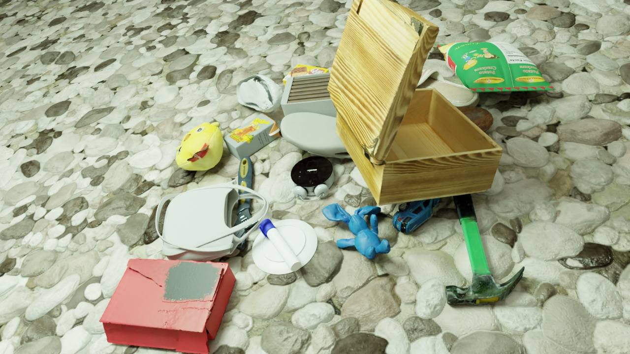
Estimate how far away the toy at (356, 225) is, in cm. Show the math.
Endpoints: (322, 209), (390, 250)
Real span ≈ 14.9 cm
Span in pixels = √((390 − 322)² + (250 − 209)²) = 79 px
Focal length ≈ 450 px
Depth = focal length × real span / span in pixels = 450 × 14.9 / 79 = 84.9 cm
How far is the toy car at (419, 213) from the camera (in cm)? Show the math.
Endpoints: (397, 230), (439, 198)
Real span ≈ 10.1 cm
Span in pixels = √((439 − 397)² + (230 − 198)²) = 53 px
Depth = focal length × real span / span in pixels = 450 × 10.1 / 53 = 85.8 cm
